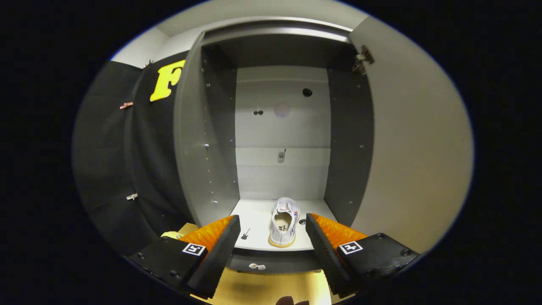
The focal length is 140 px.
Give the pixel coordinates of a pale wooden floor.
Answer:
(263, 288)

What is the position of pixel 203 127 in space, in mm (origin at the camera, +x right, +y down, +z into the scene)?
(-154, -76, 269)

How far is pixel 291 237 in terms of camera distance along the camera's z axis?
11.63 inches

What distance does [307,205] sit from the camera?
470 mm

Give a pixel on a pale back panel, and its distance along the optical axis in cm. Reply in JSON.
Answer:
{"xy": [283, 127], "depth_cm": 48.0}

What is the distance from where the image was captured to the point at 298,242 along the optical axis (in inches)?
11.19

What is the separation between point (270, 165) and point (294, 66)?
1.508 feet

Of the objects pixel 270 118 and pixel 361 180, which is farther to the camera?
pixel 270 118

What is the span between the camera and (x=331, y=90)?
1.357ft

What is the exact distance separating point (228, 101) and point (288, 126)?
0.748ft

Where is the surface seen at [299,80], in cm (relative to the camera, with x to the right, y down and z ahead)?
(9.4, -33.4, 43.8)

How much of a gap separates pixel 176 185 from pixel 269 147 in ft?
1.65

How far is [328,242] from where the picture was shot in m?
0.08

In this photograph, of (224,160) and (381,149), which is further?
(224,160)

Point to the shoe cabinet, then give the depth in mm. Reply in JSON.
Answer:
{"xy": [211, 139], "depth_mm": 312}

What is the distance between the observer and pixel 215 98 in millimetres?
309

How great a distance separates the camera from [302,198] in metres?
0.53

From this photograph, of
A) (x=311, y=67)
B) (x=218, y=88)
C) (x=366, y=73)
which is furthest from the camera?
(x=311, y=67)

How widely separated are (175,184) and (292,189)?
55.6 cm

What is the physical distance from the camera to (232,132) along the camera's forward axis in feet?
1.51

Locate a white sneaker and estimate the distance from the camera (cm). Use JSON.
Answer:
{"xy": [284, 222], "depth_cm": 36.1}
